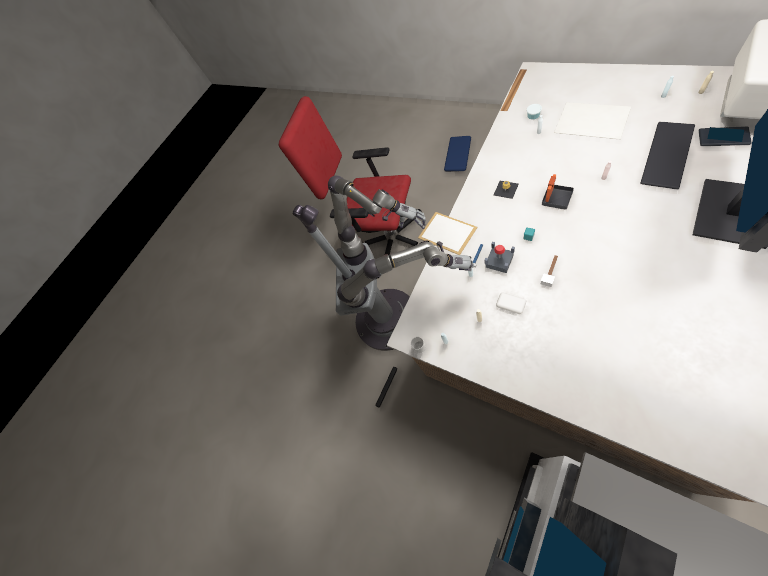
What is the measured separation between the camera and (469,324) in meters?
1.893

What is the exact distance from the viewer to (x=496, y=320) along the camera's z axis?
186.1cm

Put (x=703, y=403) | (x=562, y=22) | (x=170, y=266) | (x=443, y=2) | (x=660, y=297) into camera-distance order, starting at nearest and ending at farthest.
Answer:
(x=703, y=403)
(x=660, y=297)
(x=562, y=22)
(x=443, y=2)
(x=170, y=266)

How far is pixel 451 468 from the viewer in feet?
7.750

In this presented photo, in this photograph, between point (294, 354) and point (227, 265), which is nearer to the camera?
point (294, 354)

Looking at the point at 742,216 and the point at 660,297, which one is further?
the point at 660,297

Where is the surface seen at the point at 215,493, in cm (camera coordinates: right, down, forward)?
(-131.1, 159.9, 273.8)

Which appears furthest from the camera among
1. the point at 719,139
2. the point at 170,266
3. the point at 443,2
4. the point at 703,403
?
the point at 170,266

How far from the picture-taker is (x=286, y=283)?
3.452 metres

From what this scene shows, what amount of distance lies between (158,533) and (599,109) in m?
4.398

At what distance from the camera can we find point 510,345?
1.786m

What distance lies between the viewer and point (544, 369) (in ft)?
5.554

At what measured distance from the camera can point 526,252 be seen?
6.501 ft

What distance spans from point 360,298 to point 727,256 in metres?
1.840

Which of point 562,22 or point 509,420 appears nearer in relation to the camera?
point 509,420

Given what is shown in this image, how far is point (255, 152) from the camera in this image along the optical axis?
453.7 centimetres

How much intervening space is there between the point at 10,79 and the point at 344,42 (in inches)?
143.64

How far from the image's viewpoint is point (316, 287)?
332.9 centimetres

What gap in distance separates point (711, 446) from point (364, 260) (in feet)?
6.155

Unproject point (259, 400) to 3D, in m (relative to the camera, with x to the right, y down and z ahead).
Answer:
(-1.055, 0.953, 2.981)

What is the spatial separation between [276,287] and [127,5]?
434.3 centimetres

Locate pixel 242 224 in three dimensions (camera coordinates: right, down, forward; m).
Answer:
(-1.611, -0.723, 4.006)

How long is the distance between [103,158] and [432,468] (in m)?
5.588
